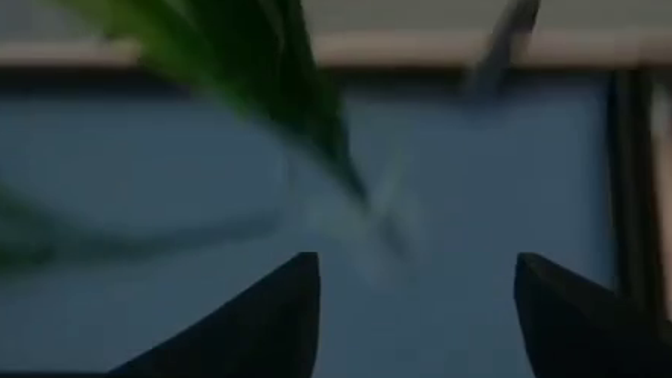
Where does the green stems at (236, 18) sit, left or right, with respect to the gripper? Relative to the gripper, the green stems at (236, 18) is on the left.
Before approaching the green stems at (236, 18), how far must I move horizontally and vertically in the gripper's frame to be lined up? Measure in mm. To center the green stems at (236, 18) on the tool axis, the gripper moves 46 millimeters left and 52 millimeters up.
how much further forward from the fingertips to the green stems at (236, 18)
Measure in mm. In the gripper's forward direction, the gap from the tips to the green stems at (236, 18) measures 37 millimeters.
